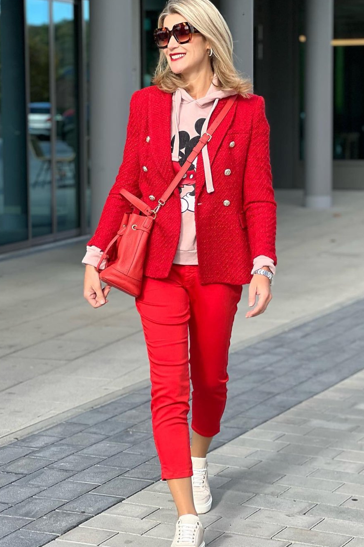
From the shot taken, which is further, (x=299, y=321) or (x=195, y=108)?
(x=299, y=321)

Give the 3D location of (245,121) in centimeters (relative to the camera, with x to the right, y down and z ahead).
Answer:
(23, -54, 708)

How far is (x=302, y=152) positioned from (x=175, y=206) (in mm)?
34681

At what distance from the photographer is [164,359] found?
22.7ft

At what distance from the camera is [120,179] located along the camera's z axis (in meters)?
7.23

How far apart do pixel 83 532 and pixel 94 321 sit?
8.51 m

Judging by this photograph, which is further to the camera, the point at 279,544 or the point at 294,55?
the point at 294,55

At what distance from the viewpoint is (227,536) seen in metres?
7.37

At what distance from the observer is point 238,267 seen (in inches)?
281

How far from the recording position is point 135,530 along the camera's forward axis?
7.48m

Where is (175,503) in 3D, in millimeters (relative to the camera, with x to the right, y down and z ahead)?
(-22, 810, 6984)

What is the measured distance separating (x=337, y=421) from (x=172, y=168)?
383cm

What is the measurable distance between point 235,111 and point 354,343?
301 inches

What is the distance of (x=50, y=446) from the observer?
9.54m

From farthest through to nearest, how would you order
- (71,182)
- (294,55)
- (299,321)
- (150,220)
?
(294,55) → (71,182) → (299,321) → (150,220)

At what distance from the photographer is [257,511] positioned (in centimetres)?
792

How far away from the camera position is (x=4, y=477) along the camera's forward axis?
8.70 meters

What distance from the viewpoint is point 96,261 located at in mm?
7135

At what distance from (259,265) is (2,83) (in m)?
16.9

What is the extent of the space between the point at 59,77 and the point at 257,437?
1650 centimetres

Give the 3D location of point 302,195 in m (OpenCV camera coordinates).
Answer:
(2.38, -1.54, 39.23)

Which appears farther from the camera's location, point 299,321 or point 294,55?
point 294,55

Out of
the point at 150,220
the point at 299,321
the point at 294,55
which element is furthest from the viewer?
the point at 294,55
